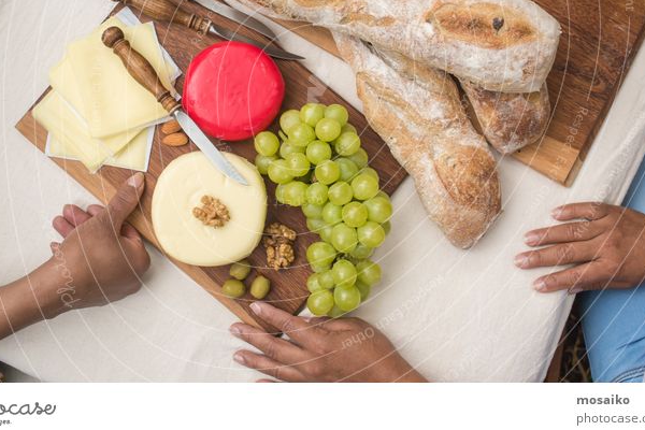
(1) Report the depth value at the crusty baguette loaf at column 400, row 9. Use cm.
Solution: 80.6
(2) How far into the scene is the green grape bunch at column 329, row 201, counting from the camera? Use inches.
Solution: 33.7
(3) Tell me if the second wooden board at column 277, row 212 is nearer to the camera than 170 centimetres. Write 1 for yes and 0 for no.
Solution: 1
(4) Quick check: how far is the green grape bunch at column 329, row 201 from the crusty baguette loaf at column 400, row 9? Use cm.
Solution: 21.4
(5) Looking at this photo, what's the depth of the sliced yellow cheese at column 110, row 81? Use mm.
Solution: 894
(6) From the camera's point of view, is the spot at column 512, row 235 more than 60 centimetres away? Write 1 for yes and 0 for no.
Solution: 1
